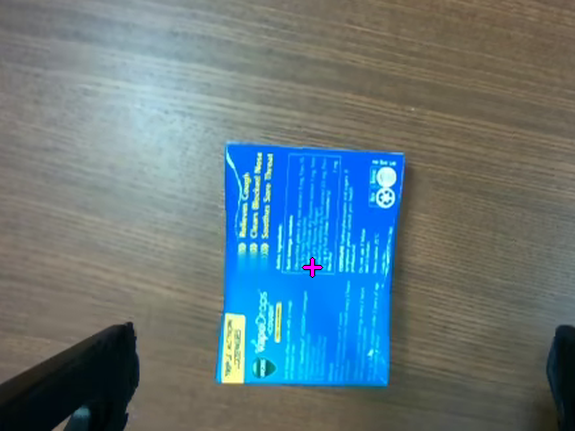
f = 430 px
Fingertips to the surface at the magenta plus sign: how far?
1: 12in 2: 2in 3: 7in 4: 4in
4

